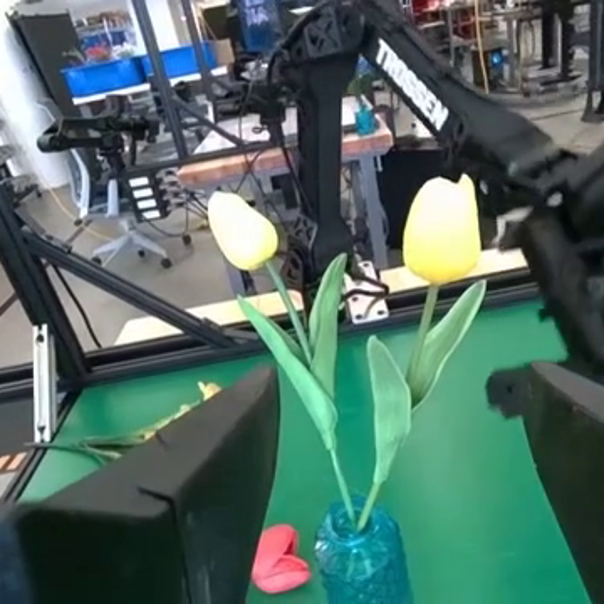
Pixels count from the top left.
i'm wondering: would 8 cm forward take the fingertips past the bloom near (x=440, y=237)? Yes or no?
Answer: No
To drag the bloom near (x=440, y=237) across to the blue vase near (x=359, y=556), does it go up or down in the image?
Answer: Down
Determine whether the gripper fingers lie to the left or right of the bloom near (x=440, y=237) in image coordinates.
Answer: Left
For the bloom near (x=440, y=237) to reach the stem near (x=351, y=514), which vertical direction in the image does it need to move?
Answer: Down
